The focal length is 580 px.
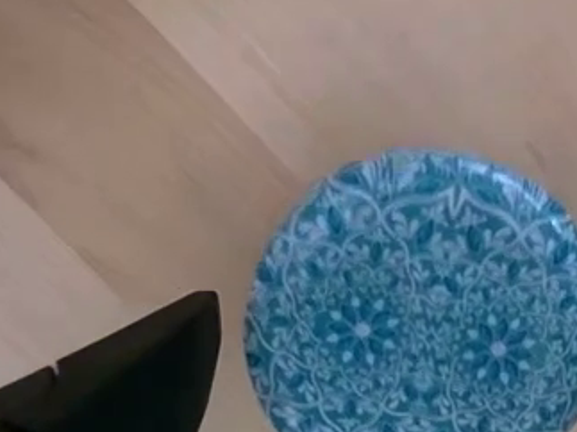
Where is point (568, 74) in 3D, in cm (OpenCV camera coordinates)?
(6.2, -3.2, 12.1)

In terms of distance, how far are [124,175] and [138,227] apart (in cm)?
1.2

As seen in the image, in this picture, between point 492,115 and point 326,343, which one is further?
point 492,115

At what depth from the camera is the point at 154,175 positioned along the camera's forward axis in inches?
5.31

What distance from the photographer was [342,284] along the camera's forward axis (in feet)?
0.304

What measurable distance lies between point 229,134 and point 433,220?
5.8cm

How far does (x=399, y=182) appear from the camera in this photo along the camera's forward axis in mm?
90

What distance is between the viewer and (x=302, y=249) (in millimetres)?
93

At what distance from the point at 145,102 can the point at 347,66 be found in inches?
1.76

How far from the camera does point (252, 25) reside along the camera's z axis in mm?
128

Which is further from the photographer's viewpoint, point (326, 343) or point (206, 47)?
point (206, 47)

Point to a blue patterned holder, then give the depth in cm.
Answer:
(424,324), 9.3 cm

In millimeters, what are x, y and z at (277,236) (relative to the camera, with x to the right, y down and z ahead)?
(-1, 3, 95)

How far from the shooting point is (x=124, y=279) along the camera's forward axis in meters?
0.139

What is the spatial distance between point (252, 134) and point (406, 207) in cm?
5.1

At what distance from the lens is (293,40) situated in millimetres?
127

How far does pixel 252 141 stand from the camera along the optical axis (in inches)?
5.17

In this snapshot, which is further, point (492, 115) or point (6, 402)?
point (492, 115)
